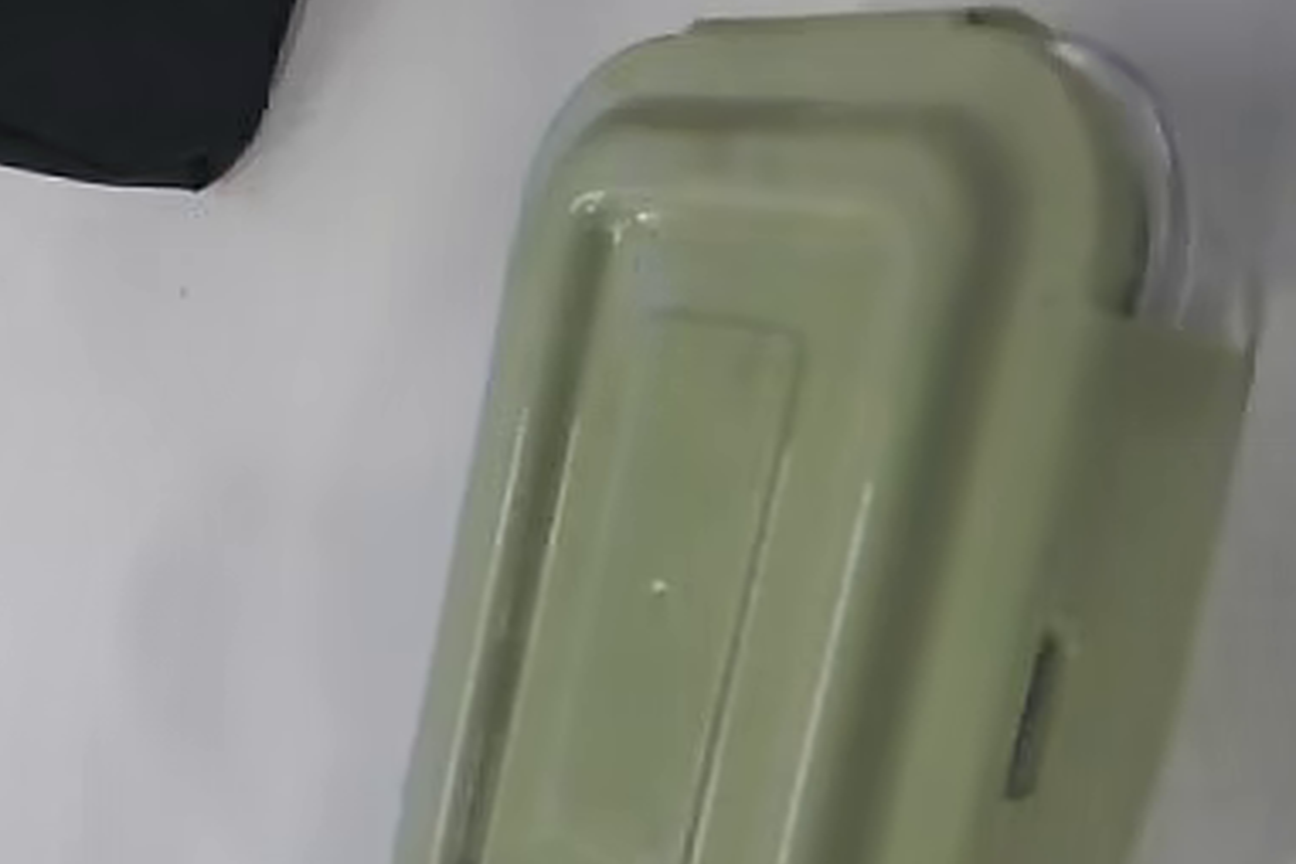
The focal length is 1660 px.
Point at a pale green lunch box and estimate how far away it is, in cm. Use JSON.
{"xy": [858, 437], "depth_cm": 18.3}
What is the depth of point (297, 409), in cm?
37.8
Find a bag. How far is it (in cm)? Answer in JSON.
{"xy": [86, 35], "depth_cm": 38.4}
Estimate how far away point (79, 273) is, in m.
0.468
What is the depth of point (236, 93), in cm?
39.9
